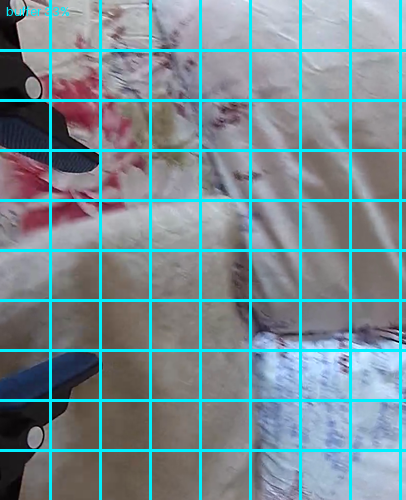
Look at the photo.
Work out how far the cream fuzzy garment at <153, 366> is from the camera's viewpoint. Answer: 13.9 centimetres
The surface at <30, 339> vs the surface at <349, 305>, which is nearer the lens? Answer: the surface at <30, 339>
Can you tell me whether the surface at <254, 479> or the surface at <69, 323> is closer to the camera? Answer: the surface at <69, 323>
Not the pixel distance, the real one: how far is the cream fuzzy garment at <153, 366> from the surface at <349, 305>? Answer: 21.0 centimetres
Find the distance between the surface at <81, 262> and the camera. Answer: 11.9 centimetres
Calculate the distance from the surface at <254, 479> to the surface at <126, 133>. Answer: 39.8 centimetres
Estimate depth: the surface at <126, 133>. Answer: 20.0 centimetres
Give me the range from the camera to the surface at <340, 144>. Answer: 20.3 centimetres
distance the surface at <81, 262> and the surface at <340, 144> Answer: 19.1 centimetres
